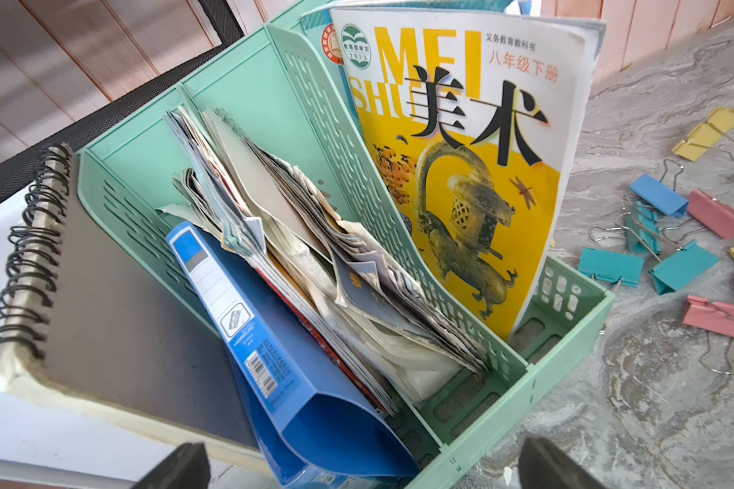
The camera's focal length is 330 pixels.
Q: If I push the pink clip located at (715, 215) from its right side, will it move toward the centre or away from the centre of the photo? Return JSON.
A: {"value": "toward the centre"}
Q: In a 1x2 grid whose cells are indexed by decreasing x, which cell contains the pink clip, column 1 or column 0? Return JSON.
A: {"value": "column 0"}
